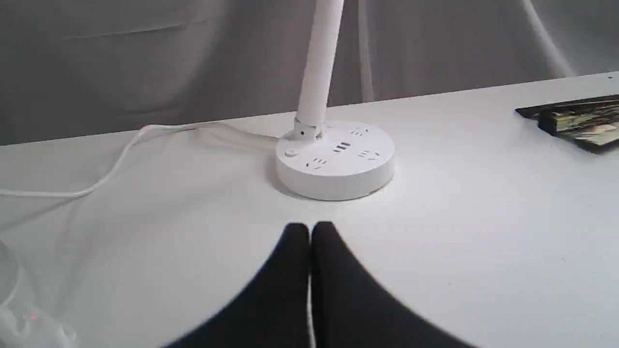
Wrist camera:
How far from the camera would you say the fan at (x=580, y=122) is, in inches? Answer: about 23.1 inches
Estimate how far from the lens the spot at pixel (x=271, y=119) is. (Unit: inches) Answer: about 26.8 inches
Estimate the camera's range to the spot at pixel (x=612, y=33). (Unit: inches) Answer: about 61.6 inches
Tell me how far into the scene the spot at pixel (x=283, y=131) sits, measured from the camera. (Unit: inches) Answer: about 25.2 inches
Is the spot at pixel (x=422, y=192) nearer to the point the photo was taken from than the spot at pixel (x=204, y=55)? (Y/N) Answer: Y
